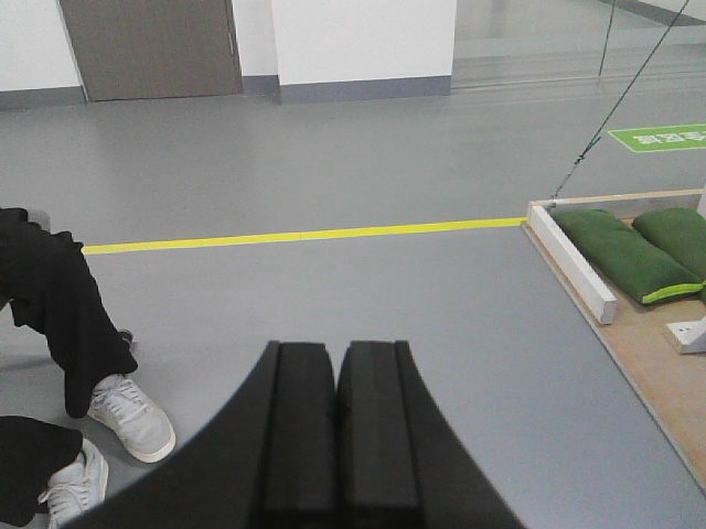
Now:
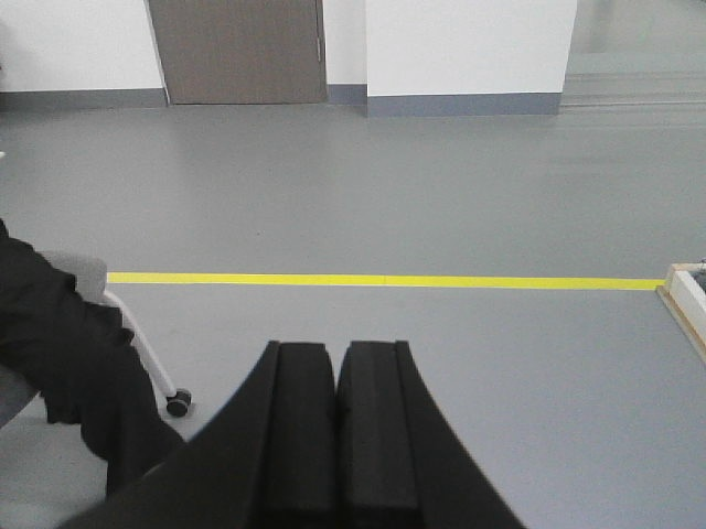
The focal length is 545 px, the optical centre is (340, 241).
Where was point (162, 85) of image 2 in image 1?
[80, 83]
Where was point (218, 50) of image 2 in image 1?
[134, 47]
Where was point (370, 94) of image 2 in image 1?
[282, 83]
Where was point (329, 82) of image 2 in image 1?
[243, 74]
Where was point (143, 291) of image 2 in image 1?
hidden
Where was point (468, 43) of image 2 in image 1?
[366, 34]
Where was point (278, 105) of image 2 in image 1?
[196, 98]
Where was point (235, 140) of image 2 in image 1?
[157, 131]
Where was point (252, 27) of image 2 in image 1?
[165, 24]
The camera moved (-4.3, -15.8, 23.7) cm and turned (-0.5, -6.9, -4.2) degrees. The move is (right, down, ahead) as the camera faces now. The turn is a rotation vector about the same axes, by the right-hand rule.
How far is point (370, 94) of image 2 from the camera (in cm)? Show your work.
Same point in image 1: (282, 83)
Lens distortion: small
Without the rotation = (282, 83) rotated by (0.5, 6.9, 4.2) degrees = (360, 77)
Parallax in y = 77 − 94 = -17 px
Pixels from centre = 77 − 241 = -164 px
Depth = (focal length × move down − pixels from centre × move ahead) ÷ parallax = (545 × (-15.8) − (-164) × 23.7) ÷ (-17) = (-8611 − (-3886.8)) ÷ (-17) = -4724.2 ÷ (-17) = 277.9 cm
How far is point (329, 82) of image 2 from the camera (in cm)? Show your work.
Same point in image 1: (243, 74)
Lens distortion: small
Without the rotation = (243, 74) rotated by (0.5, 6.9, 4.2) degrees = (322, 67)
Parallax in y = 67 − 82 = -15 px
Pixels from centre = 67 − 241 = -174 px
Depth = (focal length × move down − pixels from centre × move ahead) ÷ parallax = (545 × (-15.8) − (-174) × 23.7) ÷ (-15) = (-8611 − (-4123.8)) ÷ (-15) = -4487.2 ÷ (-15) = 299.1 cm
